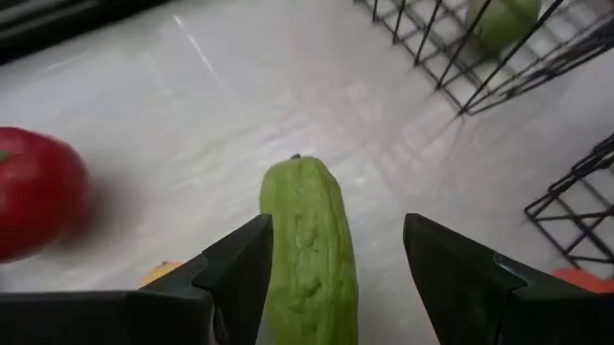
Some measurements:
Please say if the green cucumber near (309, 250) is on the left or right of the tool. left
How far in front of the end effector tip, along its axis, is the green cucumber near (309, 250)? 0.025 m
